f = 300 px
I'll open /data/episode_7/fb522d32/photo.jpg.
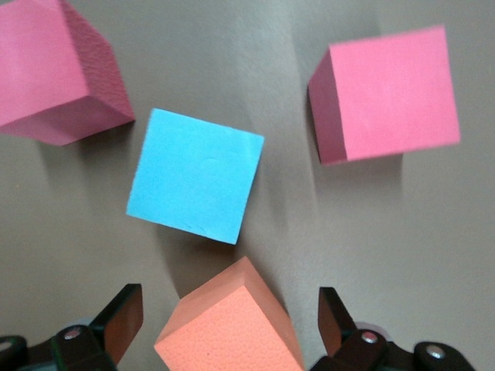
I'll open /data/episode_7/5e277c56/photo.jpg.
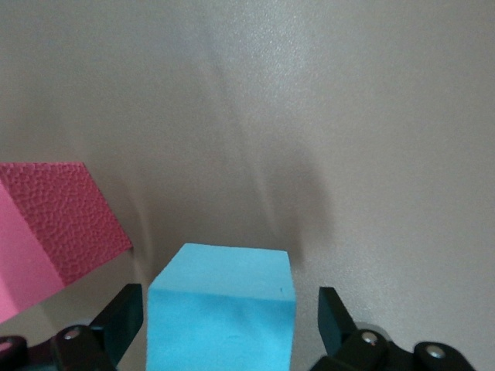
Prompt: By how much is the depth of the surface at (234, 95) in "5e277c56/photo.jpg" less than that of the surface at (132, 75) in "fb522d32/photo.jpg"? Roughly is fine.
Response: 5 centimetres

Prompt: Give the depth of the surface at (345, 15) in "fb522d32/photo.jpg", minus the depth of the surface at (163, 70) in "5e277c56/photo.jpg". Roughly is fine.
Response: 4 centimetres

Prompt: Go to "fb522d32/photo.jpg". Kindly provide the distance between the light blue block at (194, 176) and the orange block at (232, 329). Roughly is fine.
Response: ~8 centimetres

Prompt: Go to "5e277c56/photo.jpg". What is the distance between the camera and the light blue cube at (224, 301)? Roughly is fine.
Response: ~12 centimetres

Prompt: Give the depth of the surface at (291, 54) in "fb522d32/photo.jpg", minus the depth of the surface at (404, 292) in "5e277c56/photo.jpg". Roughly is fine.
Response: 4 centimetres

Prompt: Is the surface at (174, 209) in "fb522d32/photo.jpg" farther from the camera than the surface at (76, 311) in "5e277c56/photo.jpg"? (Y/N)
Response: N

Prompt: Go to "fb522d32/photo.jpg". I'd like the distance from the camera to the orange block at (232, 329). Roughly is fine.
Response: ~16 centimetres

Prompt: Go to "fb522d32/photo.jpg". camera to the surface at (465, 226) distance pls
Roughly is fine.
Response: ~22 centimetres

